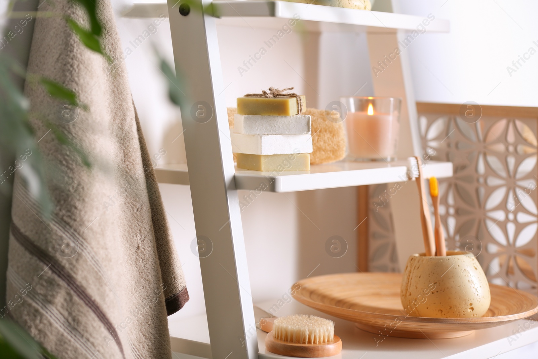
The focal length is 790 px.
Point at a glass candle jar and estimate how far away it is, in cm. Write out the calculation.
Pixel: (372, 127)
Opposite edges: (371, 97), (373, 159)
Size in the image = √((373 − 371)² + (159 − 97)²) = 62 px
Physical size ≈ 7.5 cm
Distance from the camera = focal length × physical size / size in the image = 790 × 7.5 / 62 = 95.6 cm
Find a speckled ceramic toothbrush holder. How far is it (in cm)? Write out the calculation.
Pixel: (445, 286)
Opposite edges: (402, 284), (489, 288)
Size in the image = √((489 − 402)² + (288 − 284)²) = 87 px
Physical size ≈ 9.1 cm
Distance from the camera = focal length × physical size / size in the image = 790 × 9.1 / 87 = 82.6 cm
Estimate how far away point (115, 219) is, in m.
0.73
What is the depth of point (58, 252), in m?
0.69
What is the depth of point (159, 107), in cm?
90.8
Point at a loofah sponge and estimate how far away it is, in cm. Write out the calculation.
Pixel: (320, 136)
Opposite edges: (226, 109), (345, 143)
Size in the image = √((345 − 226)² + (143 − 109)²) = 124 px
Physical size ≈ 14.0 cm
Distance from the camera = focal length × physical size / size in the image = 790 × 14.0 / 124 = 89.2 cm
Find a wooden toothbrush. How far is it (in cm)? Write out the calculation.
Pixel: (423, 207)
Opposite edges: (416, 156), (431, 256)
Size in the image = √((431 − 416)² + (256 − 156)²) = 101 px
Physical size ≈ 11.2 cm
Distance from the camera = focal length × physical size / size in the image = 790 × 11.2 / 101 = 87.6 cm
